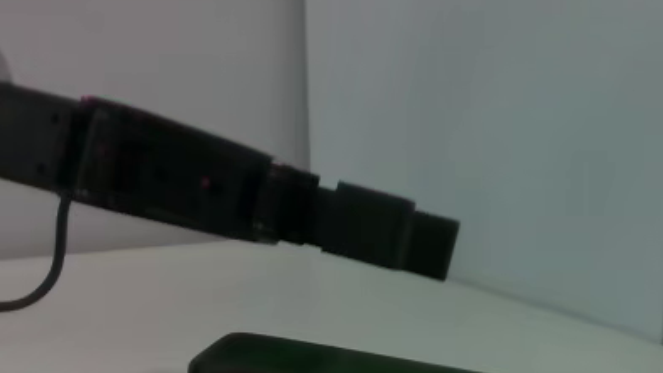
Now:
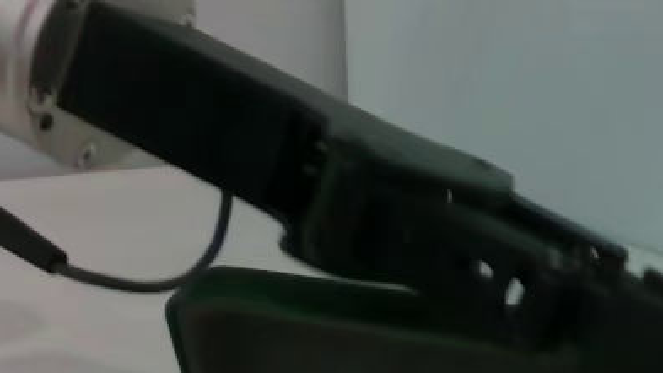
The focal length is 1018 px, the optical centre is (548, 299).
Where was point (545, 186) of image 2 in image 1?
[502, 265]
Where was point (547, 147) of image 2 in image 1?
[503, 228]
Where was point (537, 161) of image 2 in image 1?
[493, 241]
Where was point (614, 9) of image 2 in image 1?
[565, 100]
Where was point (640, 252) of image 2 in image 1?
[593, 328]
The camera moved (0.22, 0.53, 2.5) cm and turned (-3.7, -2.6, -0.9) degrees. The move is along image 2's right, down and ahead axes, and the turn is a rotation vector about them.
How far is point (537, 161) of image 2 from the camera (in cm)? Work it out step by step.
Match in image 1: (493, 241)
Lens distortion: small
Without the rotation = (493, 241) rotated by (3.7, 2.6, 0.9) degrees = (541, 174)
Disparity in y = 174 − 161 = 13 px
Pixels from centre = 174 − 299 = -125 px
Depth = (focal length × move down − pixels from centre × move ahead) ÷ disparity = (1018 × 0.53 − (-125) × 2.5) ÷ 13 = (539.54 − (-312.5)) ÷ 13 = 852.04 ÷ 13 = 65.5 cm
